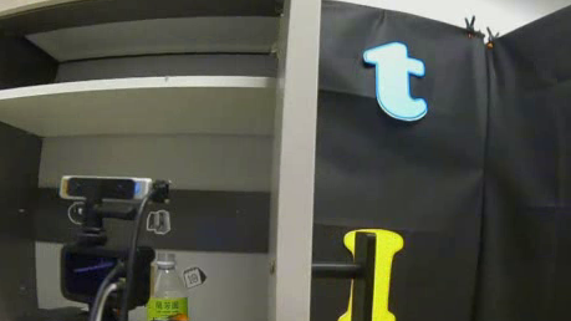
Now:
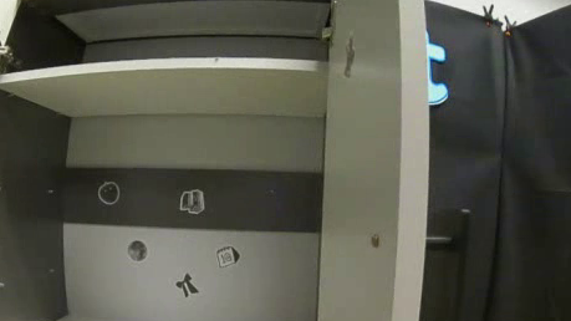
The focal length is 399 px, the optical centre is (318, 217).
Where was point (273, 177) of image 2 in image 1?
[238, 197]
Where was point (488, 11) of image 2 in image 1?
[469, 23]
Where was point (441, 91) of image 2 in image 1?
[418, 106]
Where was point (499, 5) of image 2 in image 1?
[481, 17]
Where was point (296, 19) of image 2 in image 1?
[254, 34]
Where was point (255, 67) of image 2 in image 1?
[204, 85]
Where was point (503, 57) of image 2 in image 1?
[485, 70]
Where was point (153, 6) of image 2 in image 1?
[116, 26]
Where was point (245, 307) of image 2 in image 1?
out of view
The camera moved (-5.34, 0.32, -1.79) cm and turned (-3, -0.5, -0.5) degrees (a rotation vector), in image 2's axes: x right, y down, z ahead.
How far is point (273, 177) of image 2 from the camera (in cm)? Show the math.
In image 1: (238, 197)
Lens distortion: too large to triangulate
Depth: about 73.3 cm
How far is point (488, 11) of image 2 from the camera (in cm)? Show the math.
In image 1: (469, 23)
Lens distortion: too large to triangulate
Depth: about 117.6 cm
